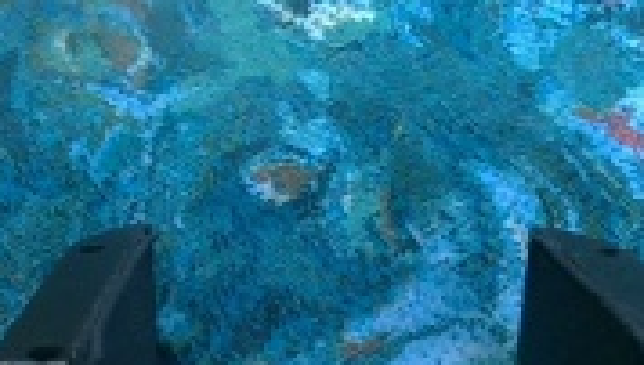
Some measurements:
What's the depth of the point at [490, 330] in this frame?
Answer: 0.096m
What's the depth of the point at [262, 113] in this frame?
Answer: 0.115m
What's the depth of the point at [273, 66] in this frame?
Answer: 0.120m
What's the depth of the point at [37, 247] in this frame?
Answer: 0.092m
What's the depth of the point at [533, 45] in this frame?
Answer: 0.132m
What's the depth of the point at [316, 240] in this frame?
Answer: 0.107m
